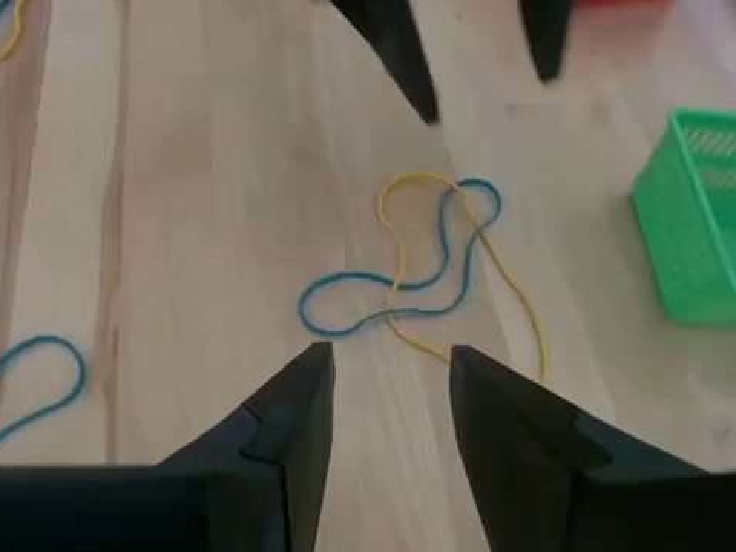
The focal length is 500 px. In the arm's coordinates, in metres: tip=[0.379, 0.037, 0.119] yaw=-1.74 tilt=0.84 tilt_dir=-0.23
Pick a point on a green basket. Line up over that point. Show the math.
Green basket: pixel (735, 186)
Spot straight below the gripper: (350, 449)
Gap right in the picture ≈ 0.235 m
Gap up in the picture ≈ 0.156 m
Picture right, in the arm's axes = (cos(yaw), sin(yaw)) = (cos(-1.74), sin(-1.74)) = (-0.168, -0.986)
Picture up, in the arm's axes = (-sin(yaw), cos(yaw)) = (0.986, -0.168)
Move = gap right × picture right + gap up × picture up = 0.235 × (-0.168, -0.986) + 0.156 × (0.986, -0.168) = (0.114, -0.258) m
Target = tip + move = (0.379, 0.037) + (0.114, -0.258) = (0.493, -0.221) m
Length of the move = √(0.114² + (-0.258)²) = 0.282 m
Lined up before moving (within 0.02 m)? 0.282 ≥ 0.02, so no
